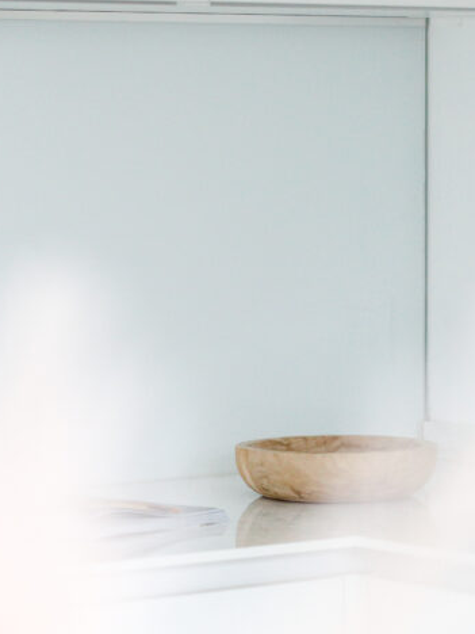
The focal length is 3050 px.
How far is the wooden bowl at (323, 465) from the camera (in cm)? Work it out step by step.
Edges: (236, 468), (434, 468)
Physical size ≈ 26.7 cm
Size in the image = 434 - 236 = 198 px
Depth = focal length · physical size / size in the image = 3050 · 26.7 / 198 = 411.3 cm
